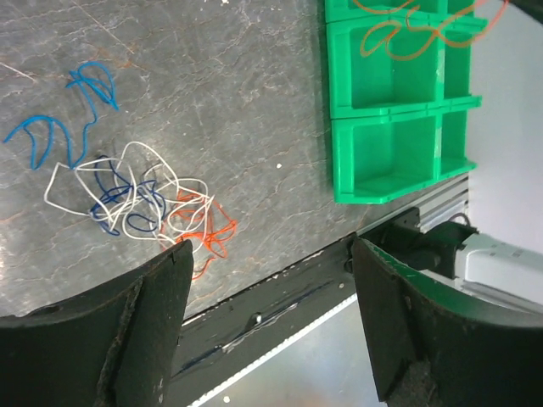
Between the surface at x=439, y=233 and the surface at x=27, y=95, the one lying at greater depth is the surface at x=439, y=233.
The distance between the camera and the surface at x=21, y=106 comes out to 28.4cm.
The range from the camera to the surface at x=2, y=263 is 29.6cm.
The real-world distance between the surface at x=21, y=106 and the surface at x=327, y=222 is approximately 40.4cm.
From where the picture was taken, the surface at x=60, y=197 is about 31.3cm away.
